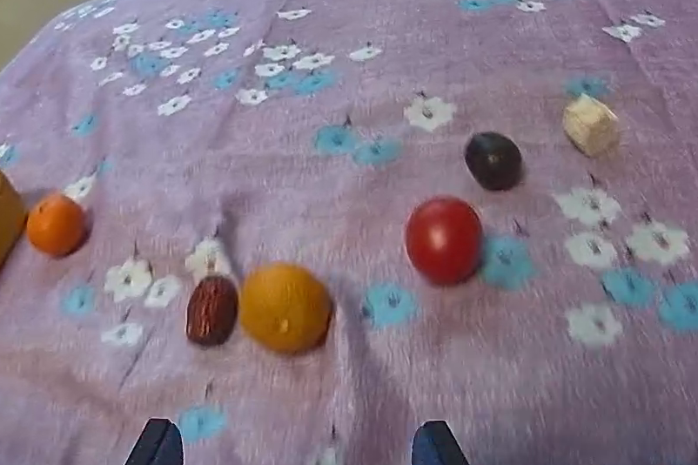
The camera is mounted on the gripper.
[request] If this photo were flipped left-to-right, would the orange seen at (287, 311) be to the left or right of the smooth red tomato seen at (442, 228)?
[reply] Right
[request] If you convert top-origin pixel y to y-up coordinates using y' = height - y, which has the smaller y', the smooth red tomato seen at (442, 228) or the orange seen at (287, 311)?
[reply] The orange
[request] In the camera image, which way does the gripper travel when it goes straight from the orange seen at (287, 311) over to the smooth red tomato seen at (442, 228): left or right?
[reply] Right
